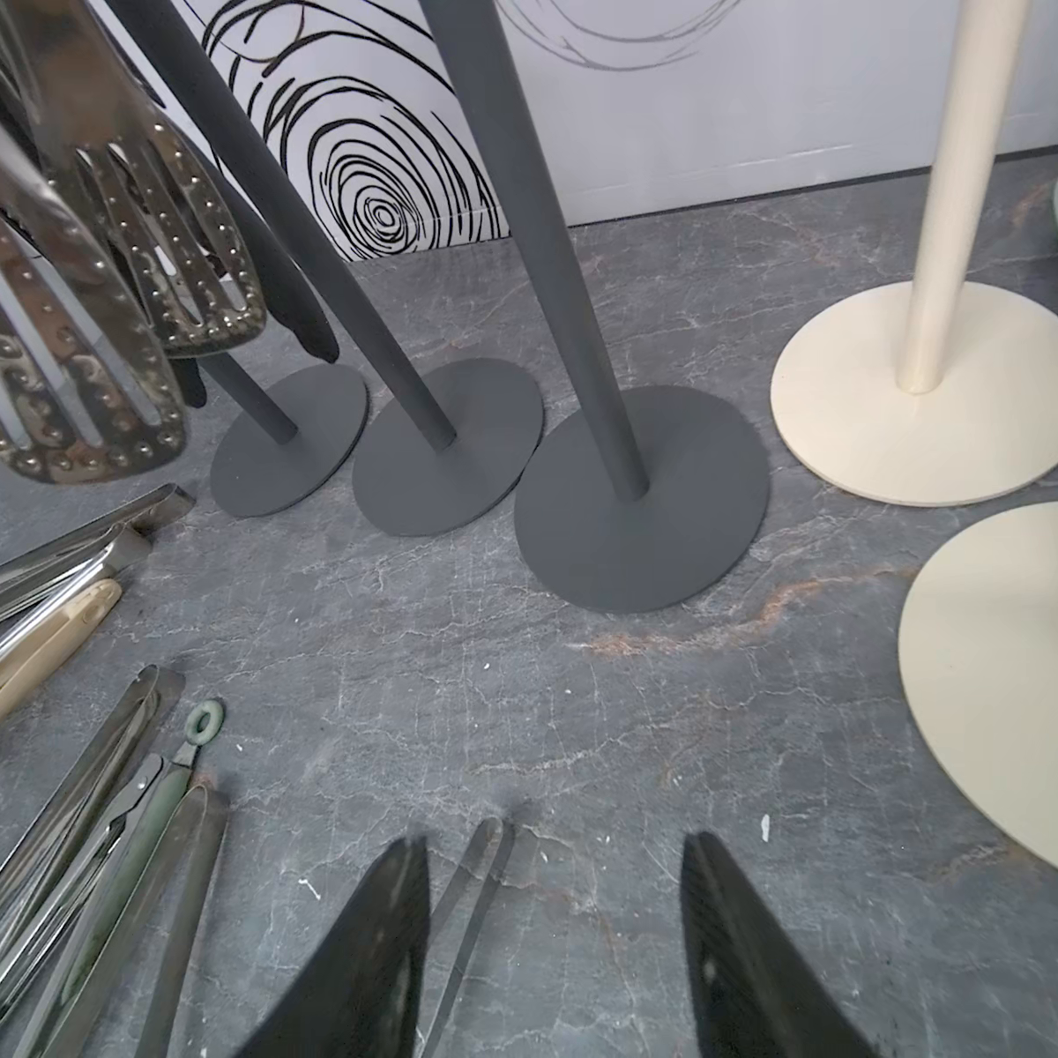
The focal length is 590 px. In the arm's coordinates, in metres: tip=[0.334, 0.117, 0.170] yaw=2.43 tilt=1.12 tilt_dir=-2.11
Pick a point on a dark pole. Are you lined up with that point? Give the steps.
Dark pole: pixel (490, 56)
Going straight down, the gripper lands at: (694, 936)
Offset right in the picture ≈ -0.005 m
Offset up in the picture ≈ 0.183 m
Picture right, in the arm's axes = (cos(yaw), sin(yaw)) = (cos(2.43), sin(2.43)) = (-0.757, 0.653)
Picture up, in the arm's axes = (-sin(yaw), cos(yaw)) = (-0.653, -0.757)
Move = offset right × picture right + offset up × picture up = -0.005 × (-0.757, 0.653) + 0.183 × (-0.653, -0.757) = (-0.116, -0.142) m
Target = tip + move = (0.334, 0.117) + (-0.116, -0.142) = (0.218, -0.025) m
Length of the move = √((-0.116)² + (-0.142)²) = 0.183 m
Lined up (within 0.02 m)? 0.183 ≥ 0.02, so no
